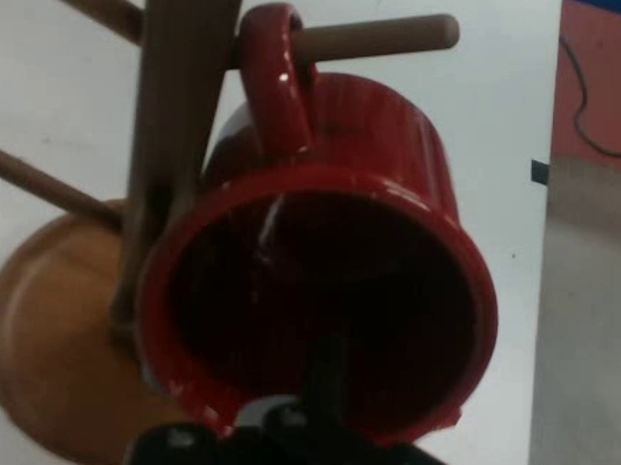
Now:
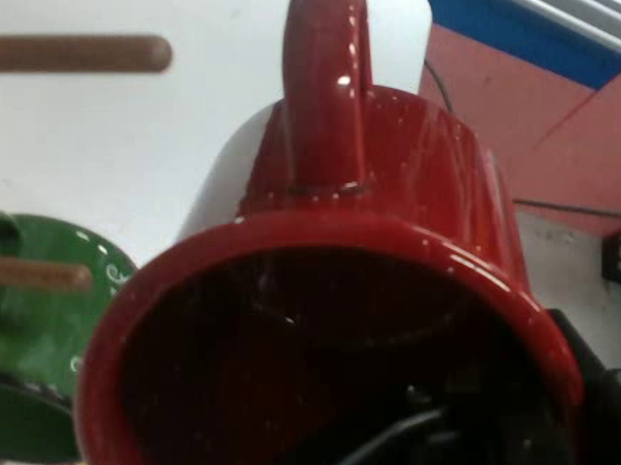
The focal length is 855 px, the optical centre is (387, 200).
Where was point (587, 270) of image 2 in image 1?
out of view
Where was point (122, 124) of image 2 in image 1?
hidden
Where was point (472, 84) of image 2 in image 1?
[585, 49]
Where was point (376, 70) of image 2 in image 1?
[514, 38]
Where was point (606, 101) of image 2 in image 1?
out of view
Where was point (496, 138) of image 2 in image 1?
[611, 101]
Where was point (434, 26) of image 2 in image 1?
out of view
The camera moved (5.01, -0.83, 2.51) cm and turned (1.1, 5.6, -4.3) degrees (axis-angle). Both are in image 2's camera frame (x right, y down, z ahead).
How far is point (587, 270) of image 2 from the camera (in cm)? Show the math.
Same point in image 1: out of view, so can't triangulate
Depth by eye ≈ 143.4 cm
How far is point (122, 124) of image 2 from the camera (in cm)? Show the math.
Same point in image 1: hidden, so can't triangulate
Depth by eye ≈ 54.4 cm
